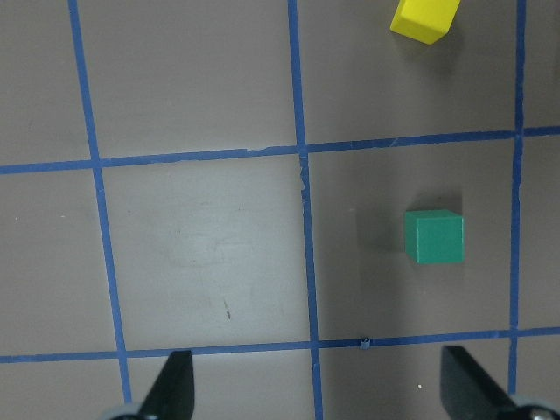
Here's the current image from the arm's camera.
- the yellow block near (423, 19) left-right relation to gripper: Right
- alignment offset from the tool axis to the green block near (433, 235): Right: 146 millimeters, up: 4 millimeters
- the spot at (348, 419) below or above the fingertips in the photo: Below
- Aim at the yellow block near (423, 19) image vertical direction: Up
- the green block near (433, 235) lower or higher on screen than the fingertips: Higher
